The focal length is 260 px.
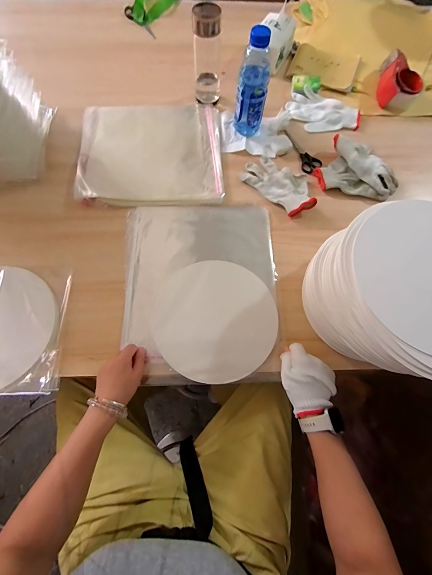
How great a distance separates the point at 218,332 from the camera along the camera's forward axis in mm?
508

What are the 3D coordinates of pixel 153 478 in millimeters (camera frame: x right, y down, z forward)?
(-112, 342, 466)

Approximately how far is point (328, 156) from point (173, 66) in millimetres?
549

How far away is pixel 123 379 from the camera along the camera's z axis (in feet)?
1.381

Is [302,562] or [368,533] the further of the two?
[302,562]

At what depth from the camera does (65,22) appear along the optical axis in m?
0.773

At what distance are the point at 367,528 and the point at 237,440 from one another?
23.7 centimetres

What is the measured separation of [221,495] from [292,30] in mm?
1147

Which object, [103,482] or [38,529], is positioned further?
[103,482]

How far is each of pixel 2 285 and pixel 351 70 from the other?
1.044 meters

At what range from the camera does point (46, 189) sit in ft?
1.954

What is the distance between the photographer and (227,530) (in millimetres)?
414

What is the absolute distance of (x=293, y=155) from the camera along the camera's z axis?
660 millimetres

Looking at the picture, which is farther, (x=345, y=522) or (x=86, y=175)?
(x=86, y=175)

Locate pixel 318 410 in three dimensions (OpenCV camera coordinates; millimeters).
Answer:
(159, 190, 403)

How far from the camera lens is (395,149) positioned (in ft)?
2.250

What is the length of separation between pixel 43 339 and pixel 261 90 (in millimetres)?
691

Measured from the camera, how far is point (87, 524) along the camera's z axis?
0.423 m

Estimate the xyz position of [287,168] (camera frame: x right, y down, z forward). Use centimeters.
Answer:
(17.2, -28.8, 63.0)

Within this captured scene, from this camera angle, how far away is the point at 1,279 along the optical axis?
512 millimetres

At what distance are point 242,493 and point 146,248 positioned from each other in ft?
1.614

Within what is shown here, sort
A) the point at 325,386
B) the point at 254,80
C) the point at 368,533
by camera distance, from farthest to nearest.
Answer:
the point at 254,80 > the point at 325,386 > the point at 368,533

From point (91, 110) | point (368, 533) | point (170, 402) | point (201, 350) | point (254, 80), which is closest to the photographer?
point (368, 533)
